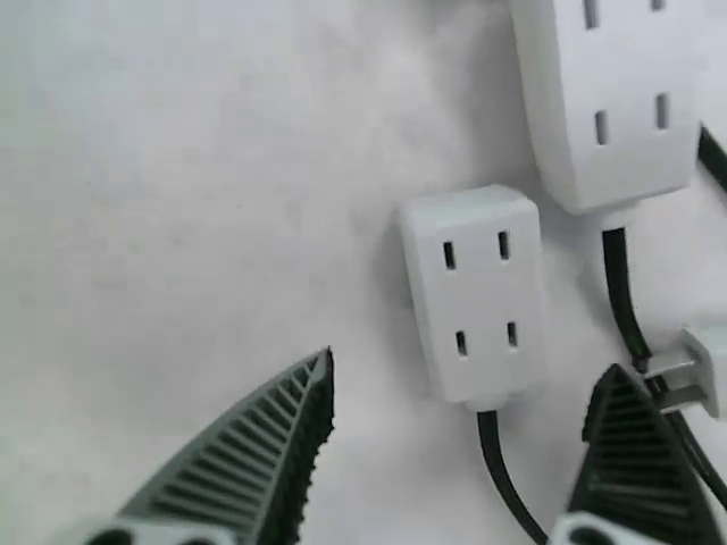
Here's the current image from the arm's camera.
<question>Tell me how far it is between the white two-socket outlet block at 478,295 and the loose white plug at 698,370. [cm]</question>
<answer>5.7</answer>
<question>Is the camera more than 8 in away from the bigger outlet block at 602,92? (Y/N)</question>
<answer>N</answer>
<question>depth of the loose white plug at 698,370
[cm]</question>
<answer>12.2</answer>
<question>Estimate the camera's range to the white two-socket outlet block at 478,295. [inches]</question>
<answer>4.5</answer>
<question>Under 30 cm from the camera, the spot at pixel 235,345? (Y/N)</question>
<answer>Y</answer>
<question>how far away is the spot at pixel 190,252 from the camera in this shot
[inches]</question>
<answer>4.8</answer>
